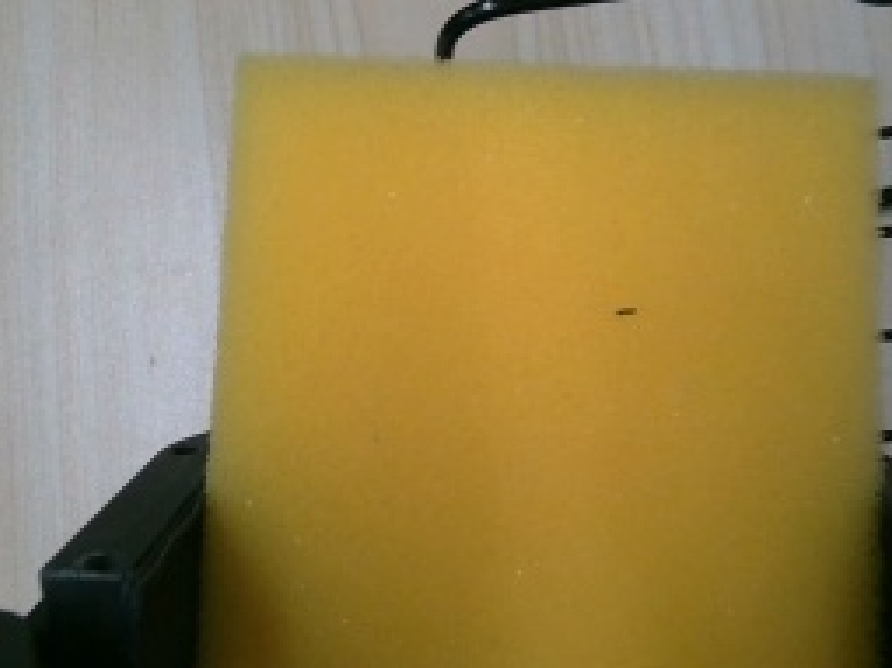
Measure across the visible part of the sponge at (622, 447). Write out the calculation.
True size ≈ 6.0 cm
Endpoints: (211, 447), (876, 447)
Size in the image = 876 − 211 = 665 px
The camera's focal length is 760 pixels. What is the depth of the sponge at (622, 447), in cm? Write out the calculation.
Depth = focal length × true size ÷ size in the image = 760 × 6.0 ÷ 665 = 6.9 cm
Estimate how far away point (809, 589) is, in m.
0.067
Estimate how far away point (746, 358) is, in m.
0.067
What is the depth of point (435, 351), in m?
0.065
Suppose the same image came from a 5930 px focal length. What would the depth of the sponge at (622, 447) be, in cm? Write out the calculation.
Depth = focal length × true size ÷ size in the image = 5930 × 6.0 ÷ 665 = 53.5 cm
